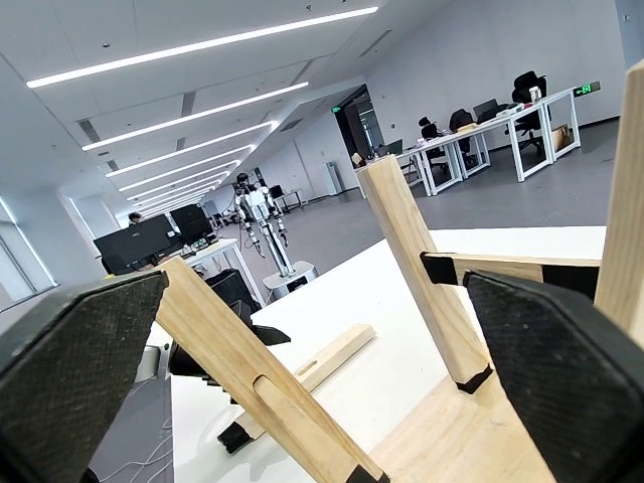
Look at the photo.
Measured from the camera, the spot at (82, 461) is 6.1 cm away.
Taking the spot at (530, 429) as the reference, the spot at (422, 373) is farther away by 27.5 cm.
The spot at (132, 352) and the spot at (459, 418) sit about 25.4 cm from each other.
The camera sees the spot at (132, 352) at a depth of 8.0 cm.
